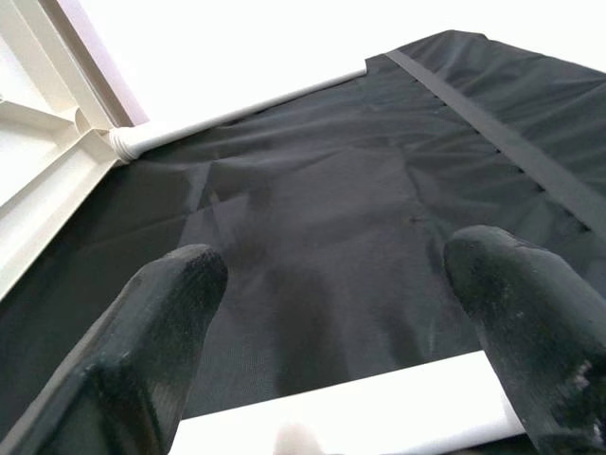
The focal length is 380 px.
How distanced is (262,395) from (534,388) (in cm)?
15.2

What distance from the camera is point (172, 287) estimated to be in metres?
0.074

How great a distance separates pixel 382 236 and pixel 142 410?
22.7 cm

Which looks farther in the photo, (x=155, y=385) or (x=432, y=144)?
(x=432, y=144)

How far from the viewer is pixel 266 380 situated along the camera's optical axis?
0.202 metres

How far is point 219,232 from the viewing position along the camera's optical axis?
1.148ft

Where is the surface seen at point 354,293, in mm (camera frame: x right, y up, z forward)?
(30, -45, 236)

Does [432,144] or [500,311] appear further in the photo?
[432,144]

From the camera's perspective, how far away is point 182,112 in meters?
0.607

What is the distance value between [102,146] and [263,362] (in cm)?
44.7

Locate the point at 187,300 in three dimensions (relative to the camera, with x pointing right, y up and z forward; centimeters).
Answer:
(-2.4, -1.6, 7.7)

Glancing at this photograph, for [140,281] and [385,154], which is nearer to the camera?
[140,281]

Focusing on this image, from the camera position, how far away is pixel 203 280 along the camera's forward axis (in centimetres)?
8.7

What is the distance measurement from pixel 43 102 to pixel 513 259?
0.546 m

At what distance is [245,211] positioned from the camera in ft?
1.207

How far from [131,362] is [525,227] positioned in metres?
0.244

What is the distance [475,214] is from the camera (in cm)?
26.2

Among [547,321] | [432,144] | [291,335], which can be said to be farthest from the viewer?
[432,144]

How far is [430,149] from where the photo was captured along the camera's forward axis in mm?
355

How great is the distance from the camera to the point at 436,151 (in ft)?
1.146

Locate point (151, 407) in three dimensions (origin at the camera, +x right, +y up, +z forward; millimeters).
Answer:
(-26, -31, 63)

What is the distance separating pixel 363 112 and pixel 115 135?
359mm

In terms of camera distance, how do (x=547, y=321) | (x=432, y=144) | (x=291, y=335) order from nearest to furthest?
1. (x=547, y=321)
2. (x=291, y=335)
3. (x=432, y=144)
